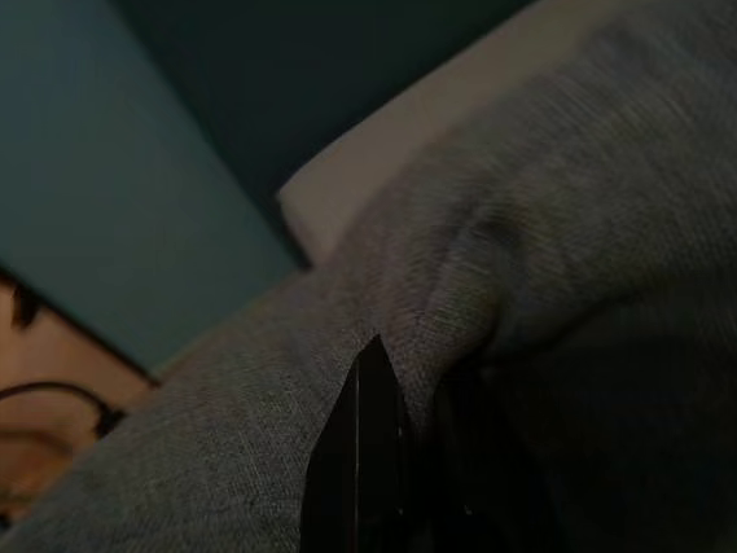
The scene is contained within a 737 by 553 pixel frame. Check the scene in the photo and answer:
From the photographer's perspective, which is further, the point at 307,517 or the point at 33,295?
the point at 33,295

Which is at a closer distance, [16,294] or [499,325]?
[499,325]

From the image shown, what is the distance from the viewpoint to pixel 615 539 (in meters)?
0.091

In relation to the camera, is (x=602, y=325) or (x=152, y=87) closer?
(x=602, y=325)

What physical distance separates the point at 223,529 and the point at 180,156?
0.861 m

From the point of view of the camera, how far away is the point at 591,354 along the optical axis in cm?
9.0

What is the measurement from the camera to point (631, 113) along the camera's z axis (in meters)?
0.083

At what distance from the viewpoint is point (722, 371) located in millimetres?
84

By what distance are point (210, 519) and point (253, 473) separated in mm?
12

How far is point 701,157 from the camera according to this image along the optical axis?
0.076 m

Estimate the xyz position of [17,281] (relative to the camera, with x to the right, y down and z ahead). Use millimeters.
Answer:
(-582, 9, 860)

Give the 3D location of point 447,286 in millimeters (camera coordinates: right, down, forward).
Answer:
(13, 2, 86)

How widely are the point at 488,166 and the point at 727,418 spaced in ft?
0.185

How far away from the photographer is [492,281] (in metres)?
0.085

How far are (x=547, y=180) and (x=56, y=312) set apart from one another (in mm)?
1015

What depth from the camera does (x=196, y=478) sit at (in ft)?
0.348

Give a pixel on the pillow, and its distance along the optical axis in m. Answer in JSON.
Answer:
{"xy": [595, 236], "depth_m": 0.080}

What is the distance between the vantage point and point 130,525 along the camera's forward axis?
0.351 feet
